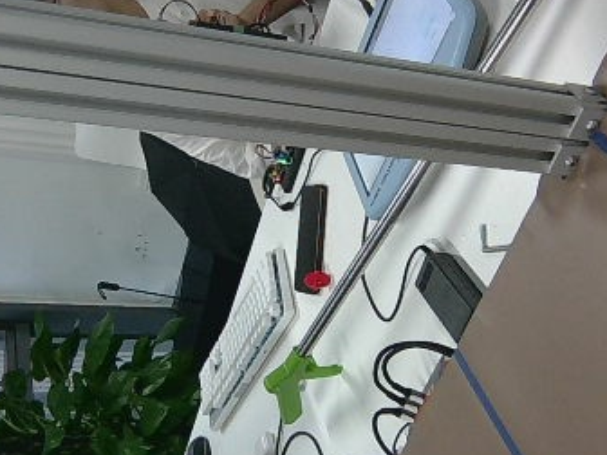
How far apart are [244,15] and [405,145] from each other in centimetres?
99.9

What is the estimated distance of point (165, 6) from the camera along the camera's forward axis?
1.536 metres

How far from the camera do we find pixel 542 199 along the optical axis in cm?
66.9

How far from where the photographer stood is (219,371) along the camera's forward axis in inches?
60.85

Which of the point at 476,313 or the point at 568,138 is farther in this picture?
the point at 476,313

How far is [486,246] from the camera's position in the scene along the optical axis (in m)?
0.858

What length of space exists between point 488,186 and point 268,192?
0.596m

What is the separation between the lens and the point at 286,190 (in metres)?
1.355

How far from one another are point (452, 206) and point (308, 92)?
1.397 ft

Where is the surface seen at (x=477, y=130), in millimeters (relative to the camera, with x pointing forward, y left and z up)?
(587, -120, 67)

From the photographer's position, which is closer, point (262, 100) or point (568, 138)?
point (262, 100)

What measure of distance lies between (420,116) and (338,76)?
68 mm

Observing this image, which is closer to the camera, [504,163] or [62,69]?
[62,69]

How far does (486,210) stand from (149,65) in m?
0.468

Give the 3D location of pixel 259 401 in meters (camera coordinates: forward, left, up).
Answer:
(1.408, 0.075, -0.294)

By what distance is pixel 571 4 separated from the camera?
30.40 inches

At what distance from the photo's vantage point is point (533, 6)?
776 millimetres

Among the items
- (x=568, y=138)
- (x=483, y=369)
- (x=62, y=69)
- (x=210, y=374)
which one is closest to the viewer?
(x=62, y=69)

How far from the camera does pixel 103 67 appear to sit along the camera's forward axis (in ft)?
1.583

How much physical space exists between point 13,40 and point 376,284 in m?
0.675

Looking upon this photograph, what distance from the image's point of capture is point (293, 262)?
130.9cm

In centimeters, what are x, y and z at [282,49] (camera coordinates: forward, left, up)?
(52.3, 1.3, 11.0)

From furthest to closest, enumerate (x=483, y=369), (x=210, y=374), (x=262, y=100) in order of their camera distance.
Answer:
(x=210, y=374) → (x=483, y=369) → (x=262, y=100)
